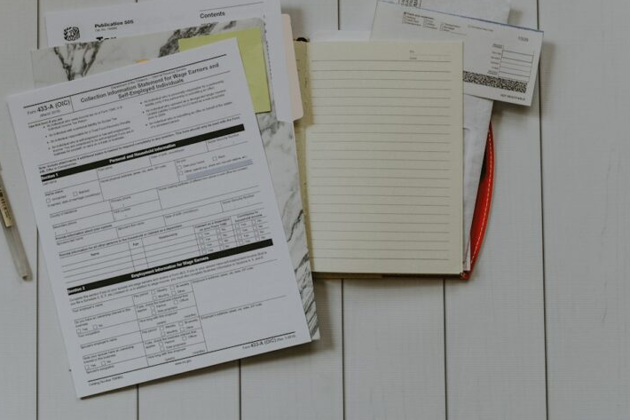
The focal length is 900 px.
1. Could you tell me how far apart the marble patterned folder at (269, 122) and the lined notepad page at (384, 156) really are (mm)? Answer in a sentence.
The estimated distance from the lined notepad page at (384, 156) to the marble patterned folder at (269, 122) is 108 mm.
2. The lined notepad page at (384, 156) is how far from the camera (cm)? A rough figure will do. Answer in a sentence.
The lined notepad page at (384, 156) lies at roughly 81 cm from the camera.
